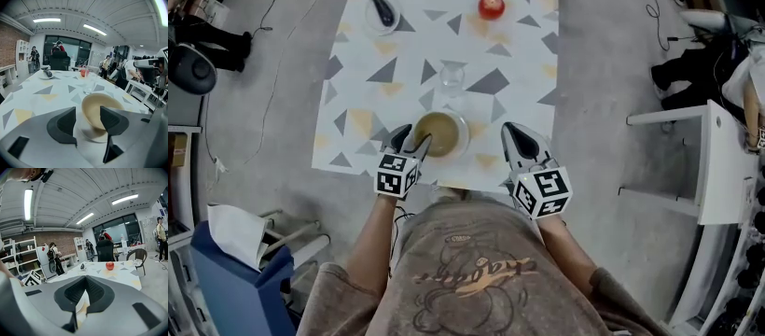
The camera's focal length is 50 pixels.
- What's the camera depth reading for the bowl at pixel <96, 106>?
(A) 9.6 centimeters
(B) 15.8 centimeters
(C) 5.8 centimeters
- (B)
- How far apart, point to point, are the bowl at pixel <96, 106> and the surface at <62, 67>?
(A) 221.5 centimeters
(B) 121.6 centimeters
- (B)
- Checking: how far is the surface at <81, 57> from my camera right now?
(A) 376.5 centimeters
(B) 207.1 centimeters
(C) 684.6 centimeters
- (A)
